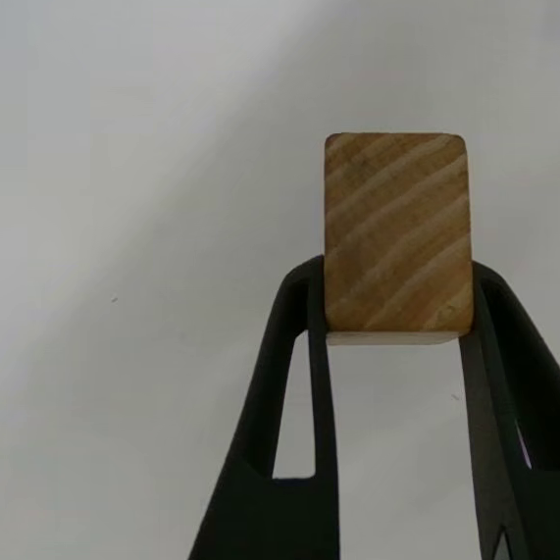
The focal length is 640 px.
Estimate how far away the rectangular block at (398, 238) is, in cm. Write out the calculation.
Physical size ≈ 2.4 cm
Opposite edges: (325, 238), (470, 238)
Apparent size = 470 - 325 = 145 px
Distance from the camera = focal length * physical size / apparent size = 640 * 2.4 / 145 = 10.6 cm
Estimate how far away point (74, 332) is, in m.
0.265
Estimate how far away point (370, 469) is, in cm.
30.3
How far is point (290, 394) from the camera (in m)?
0.280
